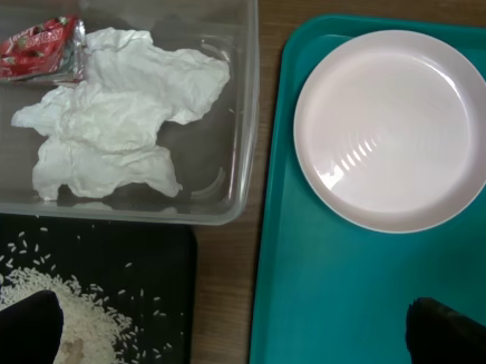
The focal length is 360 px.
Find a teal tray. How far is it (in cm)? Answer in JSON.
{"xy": [344, 273], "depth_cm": 34.7}
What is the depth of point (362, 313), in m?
0.345
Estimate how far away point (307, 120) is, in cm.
34.1
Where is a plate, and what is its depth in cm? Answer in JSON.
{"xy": [397, 137], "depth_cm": 34.7}
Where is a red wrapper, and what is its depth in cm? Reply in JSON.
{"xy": [38, 56], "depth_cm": 31.7}
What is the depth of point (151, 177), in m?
0.328
